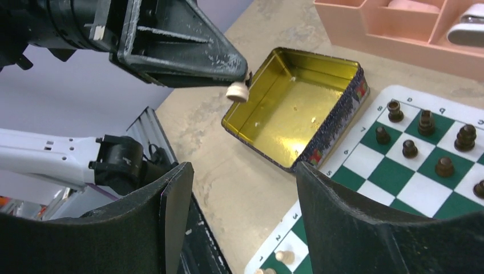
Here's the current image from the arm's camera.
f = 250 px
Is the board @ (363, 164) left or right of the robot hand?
right
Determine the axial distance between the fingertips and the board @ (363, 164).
90 millimetres
